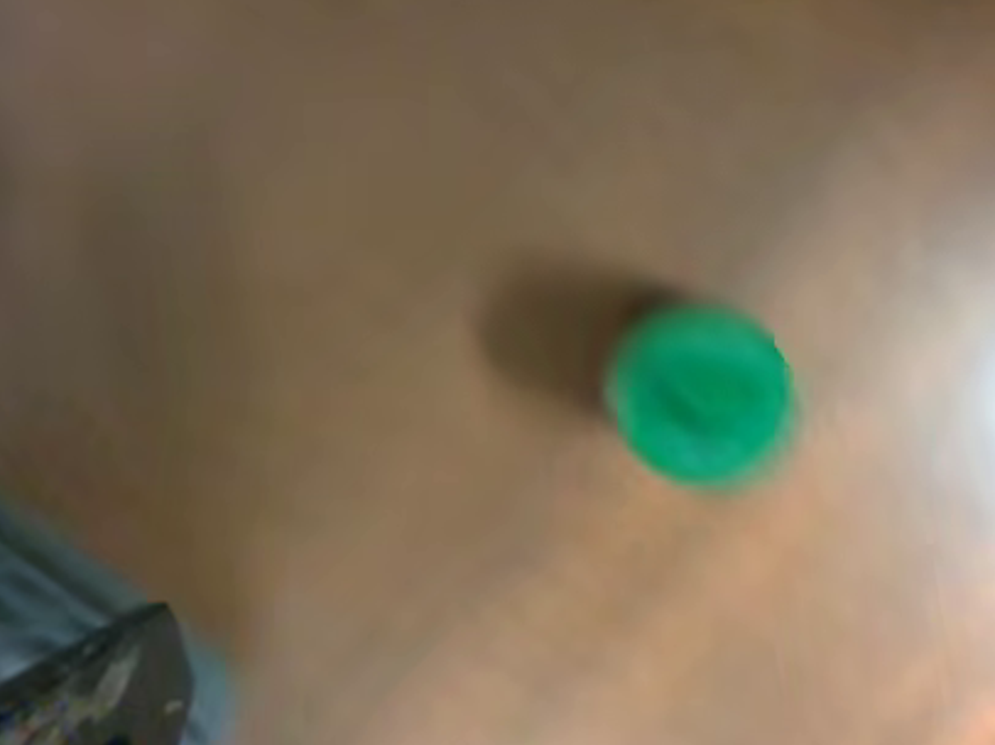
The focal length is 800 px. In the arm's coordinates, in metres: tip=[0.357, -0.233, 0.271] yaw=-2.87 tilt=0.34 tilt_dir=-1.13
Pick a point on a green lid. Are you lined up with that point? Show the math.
Green lid: at (697, 371)
Where the gripper would land: (647, 403)
Error right in the picture ≈ 0.018 m
Error up in the picture ≈ 0.012 m
Picture right, in the arm's axes = (cos(yaw), sin(yaw)) = (cos(-2.87), sin(-2.87)) = (-0.963, -0.268)
Picture up, in the arm's axes = (-sin(yaw), cos(yaw)) = (0.268, -0.963)
Move = error right × picture right + error up × picture up = 0.018 × (-0.963, -0.268) + 0.012 × (0.268, -0.963) = (-0.014, -0.016) m
Target = tip + move = (0.357, -0.233) + (-0.014, -0.016) = (0.343, -0.249) m
Length of the move = √((-0.014)² + (-0.016)²) = 0.021 m
Lined up (within 0.02 m)? 0.021 ≥ 0.02, so no
